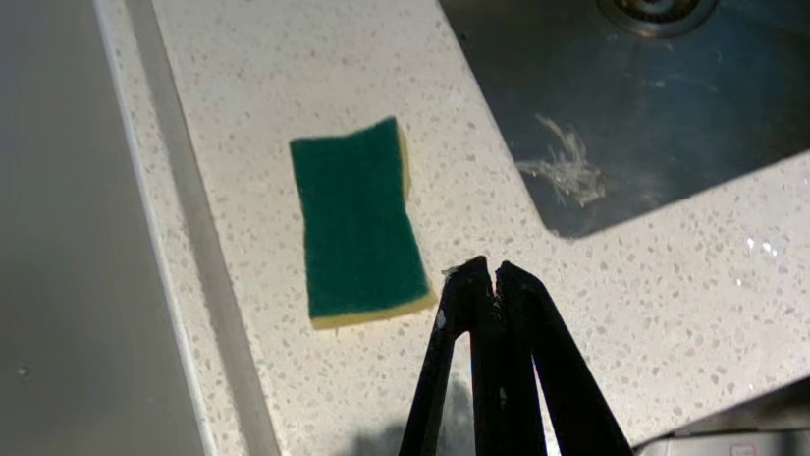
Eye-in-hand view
What's the camera depth reading for the green-and-yellow sponge in centimeters? Roughly is fine.
Answer: Roughly 31 centimetres
How wide must the gripper open to fit around the green-and-yellow sponge in centimeters? Roughly is fine.
Answer: Roughly 5 centimetres
